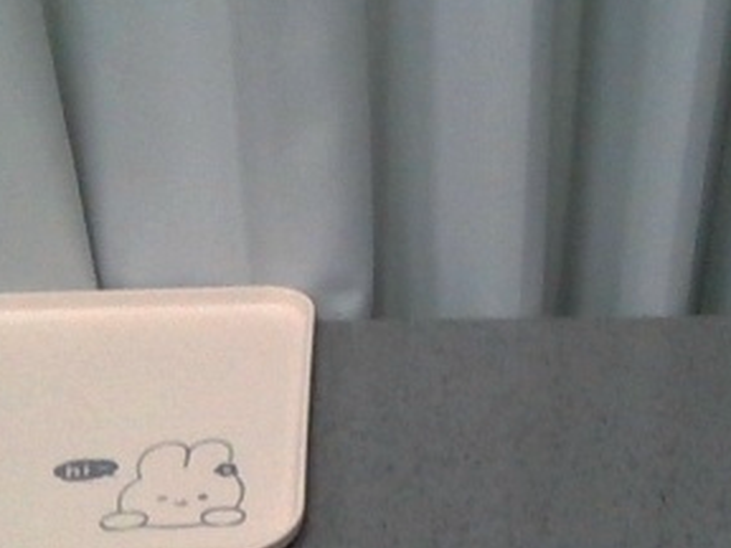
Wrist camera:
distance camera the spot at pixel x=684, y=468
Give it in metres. 0.501
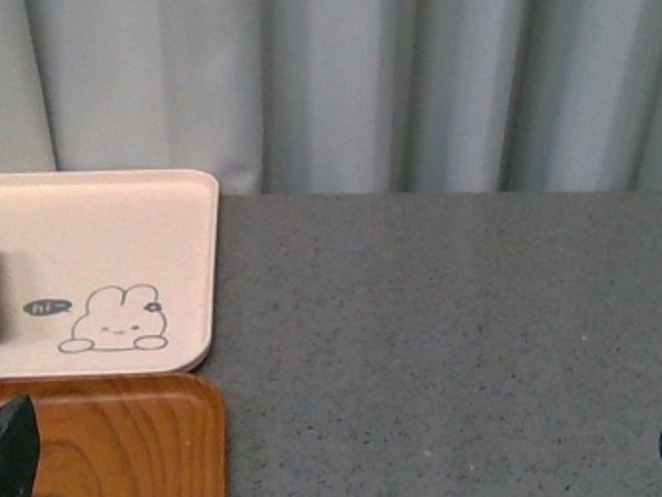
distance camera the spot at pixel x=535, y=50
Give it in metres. 0.641
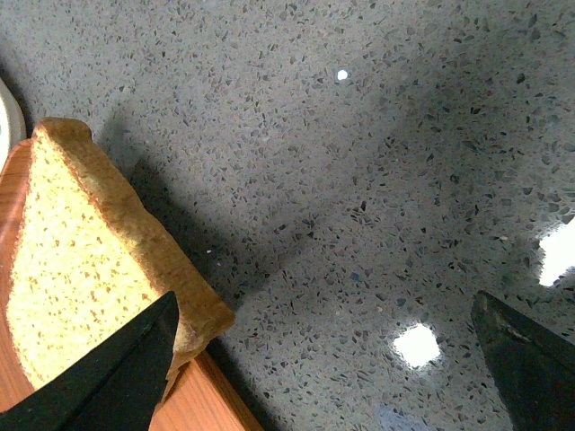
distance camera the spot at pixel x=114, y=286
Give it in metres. 0.134
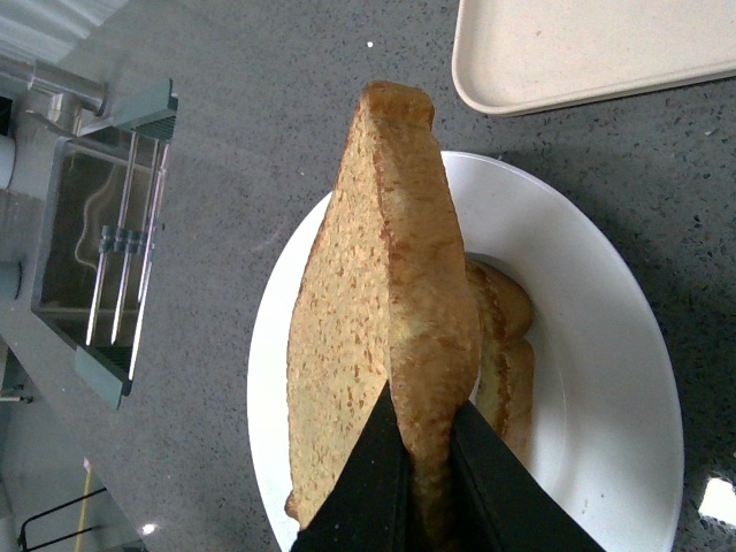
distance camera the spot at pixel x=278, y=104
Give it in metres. 0.362
